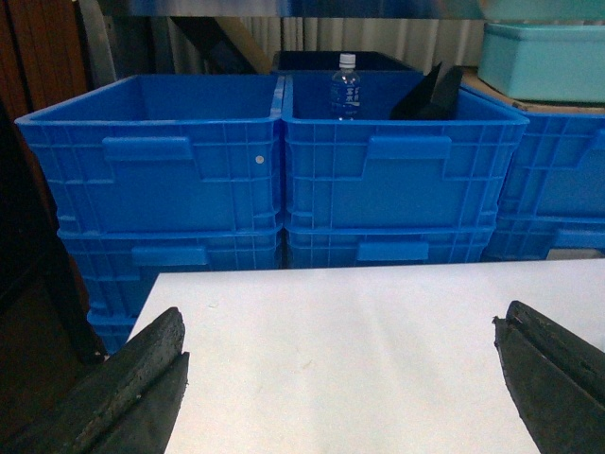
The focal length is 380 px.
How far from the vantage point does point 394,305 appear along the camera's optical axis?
0.49 meters

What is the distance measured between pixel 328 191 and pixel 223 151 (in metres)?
0.15

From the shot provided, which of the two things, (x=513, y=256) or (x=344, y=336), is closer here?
(x=344, y=336)

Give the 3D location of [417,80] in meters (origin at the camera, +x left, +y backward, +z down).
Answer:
(-0.239, -0.841, -0.347)

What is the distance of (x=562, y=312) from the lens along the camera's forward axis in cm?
48.1

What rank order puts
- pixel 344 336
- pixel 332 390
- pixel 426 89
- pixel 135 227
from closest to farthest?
pixel 332 390 < pixel 344 336 < pixel 135 227 < pixel 426 89

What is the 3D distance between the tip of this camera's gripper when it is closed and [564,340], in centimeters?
5.2

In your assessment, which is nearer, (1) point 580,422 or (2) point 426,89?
(1) point 580,422

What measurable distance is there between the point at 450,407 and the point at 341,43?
1827 millimetres

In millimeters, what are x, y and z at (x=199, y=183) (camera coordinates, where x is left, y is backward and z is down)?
(140, -492, -70)

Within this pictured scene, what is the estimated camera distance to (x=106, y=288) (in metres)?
0.58

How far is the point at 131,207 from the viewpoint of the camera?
0.51 m

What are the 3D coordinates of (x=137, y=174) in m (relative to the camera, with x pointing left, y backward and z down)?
(0.216, -0.480, -0.079)

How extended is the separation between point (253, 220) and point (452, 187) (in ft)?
0.91

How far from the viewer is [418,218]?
0.55m

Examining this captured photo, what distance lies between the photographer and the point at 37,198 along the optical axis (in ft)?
2.75

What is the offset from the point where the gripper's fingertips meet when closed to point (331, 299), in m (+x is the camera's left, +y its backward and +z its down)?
(-0.020, -0.401, 0.059)

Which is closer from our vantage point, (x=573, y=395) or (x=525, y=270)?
(x=573, y=395)

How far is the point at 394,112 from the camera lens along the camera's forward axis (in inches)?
33.23

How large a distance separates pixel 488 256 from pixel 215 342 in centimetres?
45.4

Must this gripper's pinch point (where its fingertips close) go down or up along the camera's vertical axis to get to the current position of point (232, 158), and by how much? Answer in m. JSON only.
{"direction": "up", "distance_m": 0.121}

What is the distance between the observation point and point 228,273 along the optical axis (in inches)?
21.50

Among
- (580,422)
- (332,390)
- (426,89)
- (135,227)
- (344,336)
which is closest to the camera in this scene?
(580,422)

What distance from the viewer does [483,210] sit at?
546mm

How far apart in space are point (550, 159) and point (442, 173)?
173mm

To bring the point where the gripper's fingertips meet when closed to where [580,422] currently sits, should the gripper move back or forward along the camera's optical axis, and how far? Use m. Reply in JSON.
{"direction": "back", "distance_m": 0.029}

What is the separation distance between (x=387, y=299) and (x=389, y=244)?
89mm
